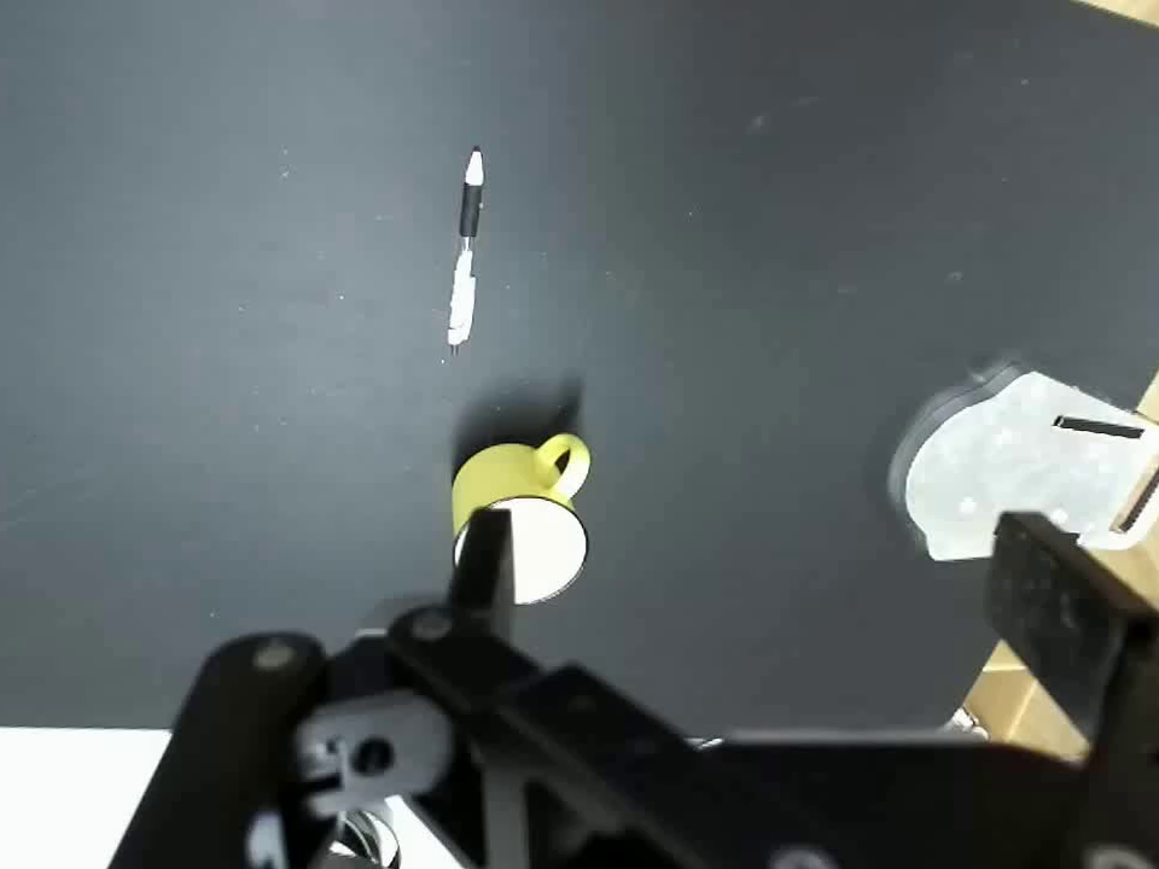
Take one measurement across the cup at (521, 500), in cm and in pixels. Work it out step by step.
Physical span ≈ 11.7 cm
Opposite edges: (521, 444), (521, 604)
Apparent span = 604 - 444 = 160 px
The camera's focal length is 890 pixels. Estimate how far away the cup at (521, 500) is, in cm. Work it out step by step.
Depth = focal length × physical span / apparent span = 890 × 11.7 / 160 = 65.1 cm
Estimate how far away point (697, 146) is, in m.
0.592
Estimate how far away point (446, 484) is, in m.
0.682
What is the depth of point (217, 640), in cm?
71.2
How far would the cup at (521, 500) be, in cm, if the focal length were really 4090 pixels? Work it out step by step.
Depth = focal length × physical span / apparent span = 4090 × 11.7 / 160 = 299.1 cm
